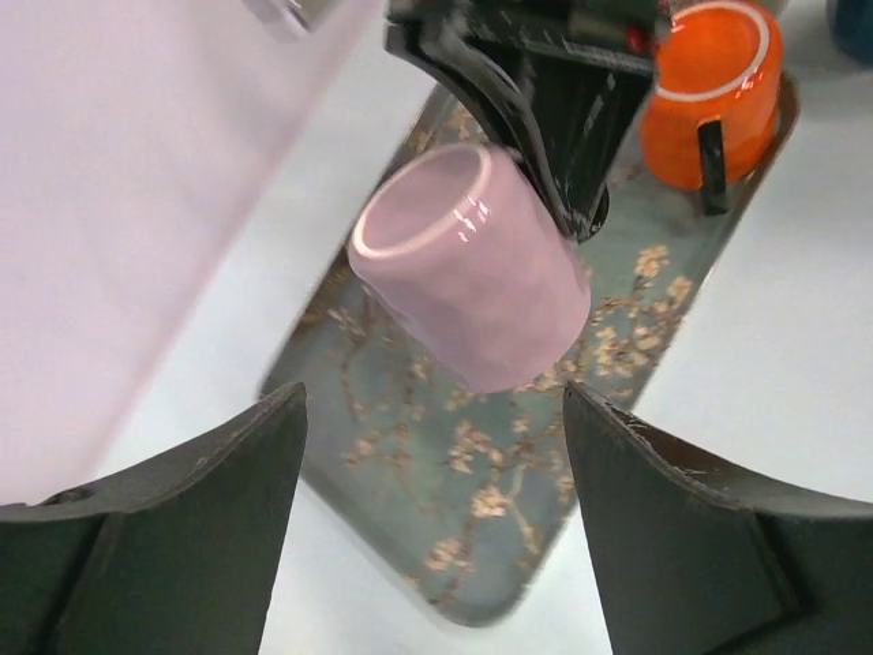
Question: As a shutter curtain closes across the frame starting from the left, which is hidden last, the black handle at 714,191 or the blue mug at 847,26?
Answer: The blue mug.

Question: Starting at the blue mug at 847,26 in the picture, which direction, left or right, leads horizontally to the black handle?
Answer: Left.

Question: Scanning the image from left to right, would you reach the orange mug at 711,116 before or after the gripper?
Answer: After.

Question: If you swept your gaze across the photo from one side edge to the other, which edge, right or left, should you start from to reach the orange mug at 711,116 as early as possible?
Answer: Right.

